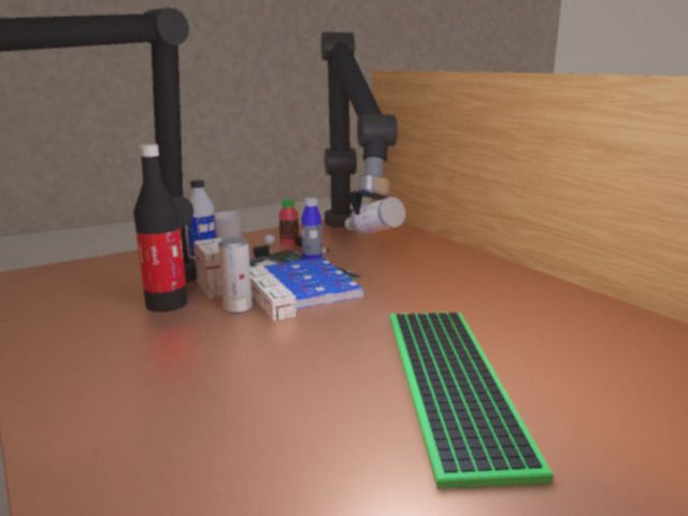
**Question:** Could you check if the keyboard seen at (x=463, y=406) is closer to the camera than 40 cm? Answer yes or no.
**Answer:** no

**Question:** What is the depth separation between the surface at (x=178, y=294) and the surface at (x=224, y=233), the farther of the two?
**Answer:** That's about 33.6 cm.

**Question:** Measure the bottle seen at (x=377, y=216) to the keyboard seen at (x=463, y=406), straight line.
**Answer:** My estimate is 55.7 cm.

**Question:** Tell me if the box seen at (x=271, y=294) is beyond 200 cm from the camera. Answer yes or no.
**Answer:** no

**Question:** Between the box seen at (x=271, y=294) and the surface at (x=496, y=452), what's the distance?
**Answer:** 52.4 cm

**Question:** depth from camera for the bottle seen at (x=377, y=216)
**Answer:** About 120.5 cm.

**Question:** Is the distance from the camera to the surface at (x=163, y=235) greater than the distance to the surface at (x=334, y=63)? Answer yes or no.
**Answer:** no

